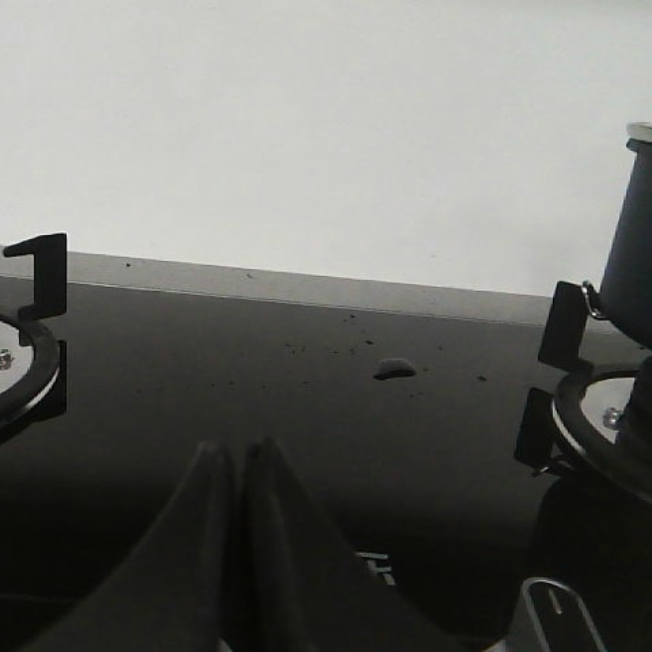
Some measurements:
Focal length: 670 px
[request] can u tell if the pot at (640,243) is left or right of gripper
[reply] right
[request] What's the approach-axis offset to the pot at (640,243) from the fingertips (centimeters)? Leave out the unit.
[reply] 18.0
